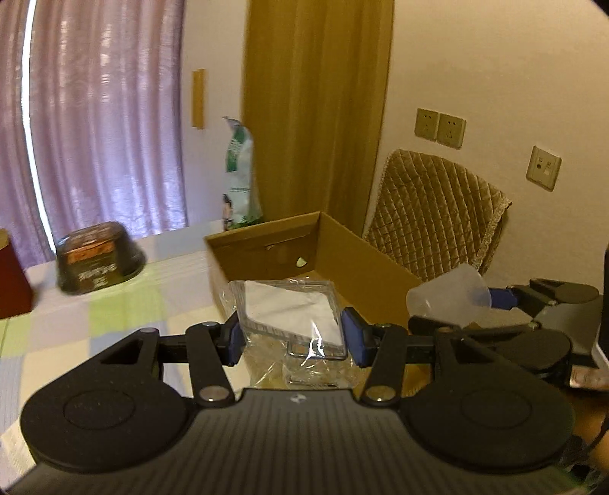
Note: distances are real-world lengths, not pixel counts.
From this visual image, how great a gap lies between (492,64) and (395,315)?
691mm

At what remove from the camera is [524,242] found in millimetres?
572

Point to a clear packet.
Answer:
(291,316)

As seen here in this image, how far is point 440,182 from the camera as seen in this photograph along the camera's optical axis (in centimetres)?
71.0

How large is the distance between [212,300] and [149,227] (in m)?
1.18

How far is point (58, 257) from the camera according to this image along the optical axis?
39.7 cm

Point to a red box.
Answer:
[13,285]

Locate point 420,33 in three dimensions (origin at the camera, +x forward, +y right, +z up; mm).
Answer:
(638, 377, 649)

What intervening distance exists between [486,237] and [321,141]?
1.724 feet

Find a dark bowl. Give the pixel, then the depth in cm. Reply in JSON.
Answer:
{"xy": [99, 259], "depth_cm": 43.6}

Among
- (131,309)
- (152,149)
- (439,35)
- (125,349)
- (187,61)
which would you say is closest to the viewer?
(125,349)

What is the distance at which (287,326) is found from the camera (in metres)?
0.13

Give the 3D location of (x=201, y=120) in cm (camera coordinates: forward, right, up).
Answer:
(90.0, -34.5, 43.4)

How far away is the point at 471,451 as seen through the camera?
0.117 ft

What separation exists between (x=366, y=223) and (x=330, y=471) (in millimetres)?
1067

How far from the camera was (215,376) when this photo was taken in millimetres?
68

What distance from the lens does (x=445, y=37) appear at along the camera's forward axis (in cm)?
58.0

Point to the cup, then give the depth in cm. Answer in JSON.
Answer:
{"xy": [445, 293], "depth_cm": 21.0}

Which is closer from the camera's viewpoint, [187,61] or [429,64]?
[429,64]

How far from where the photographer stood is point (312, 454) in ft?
0.14

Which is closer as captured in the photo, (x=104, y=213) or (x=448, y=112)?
(x=448, y=112)
